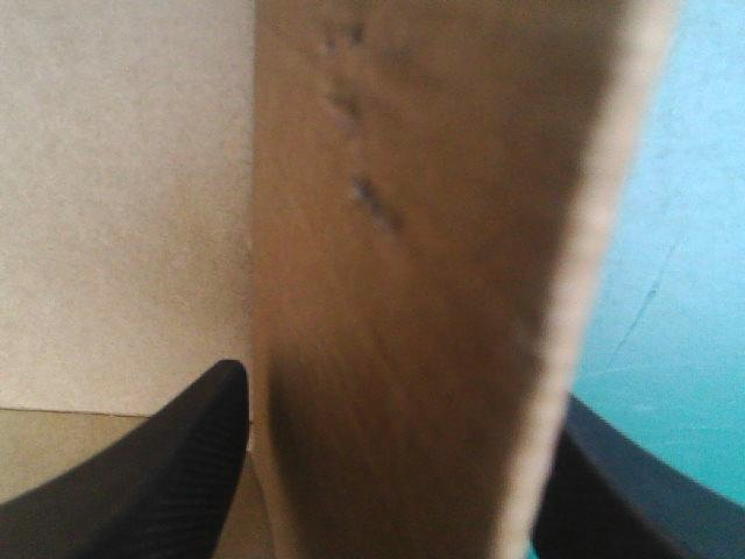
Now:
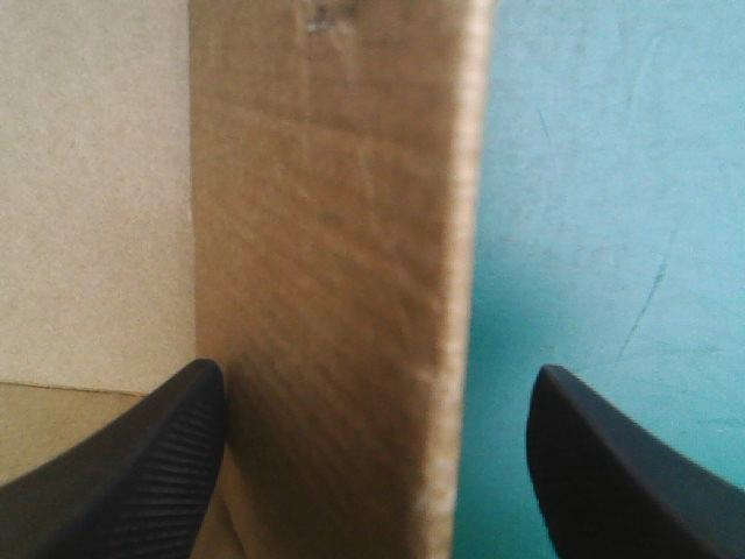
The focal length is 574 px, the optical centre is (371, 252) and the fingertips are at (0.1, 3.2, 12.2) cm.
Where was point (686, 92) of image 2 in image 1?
[701, 99]
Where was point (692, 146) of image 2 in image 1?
[700, 157]
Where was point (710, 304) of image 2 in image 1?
[701, 320]
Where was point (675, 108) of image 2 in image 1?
[687, 115]
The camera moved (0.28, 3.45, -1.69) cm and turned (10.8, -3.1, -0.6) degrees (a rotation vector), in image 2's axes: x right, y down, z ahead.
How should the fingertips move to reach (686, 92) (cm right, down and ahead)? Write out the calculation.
Same point in image 1: (701, 99)
Lens distortion: small
Corrected for the turn = (701, 99) rotated by (-10.8, 3.1, 0.6) degrees = (733, 211)
Disparity in y = 211 - 92 = 119 px
Pixels from centre = 211 - 252 = -41 px
Depth = (focal length * move down - pixels from centre * move ahead) / disparity = (574 * 3.45 - (-41) * (-1.69)) / 119 = (1980.3 - 69.29) / 119 = 1911.01 / 119 = 16.1 cm
Right of the camera ~ 8.7 cm
Down from the camera ~ -4.4 cm
Offset = (right, down, depth) - fingertips = (8.7, -4.4, 16.1) - (0.1, 3.2, 12.2) = (8.6, -7.6, 3.9) cm
Between the fingers? no
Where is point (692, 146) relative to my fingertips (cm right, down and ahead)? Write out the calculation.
Same point in image 1: (700, 157)
Lens distortion: small
Corrected for the turn = (700, 157) rotated by (-10.8, 3.1, 0.6) degrees = (738, 268)
Disparity in y = 268 - 146 = 122 px
Pixels from centre = 268 - 252 = 16 px
Depth = (focal length * move down - pixels from centre * move ahead) / disparity = (574 * 3.45 - 16 * (-1.69)) / 122 = (1980.3 - (-27.04)) / 122 = 2007.34 / 122 = 16.5 cm
Right of the camera = (x - centre x) * depth / focal length = (692 - 371) * 16.5 / 574 = 9.2 cm
Down from the camera = (y - centre y) * depth / focal length = (146 - 252) * 16.5 / 574 = -3.0 cm
Offset = (right, down, depth) - fingertips = (9.2, -3.0, 16.5) - (0.1, 3.2, 12.2) = (9.1, -6.2, 4.3) cm
Between the fingers? no
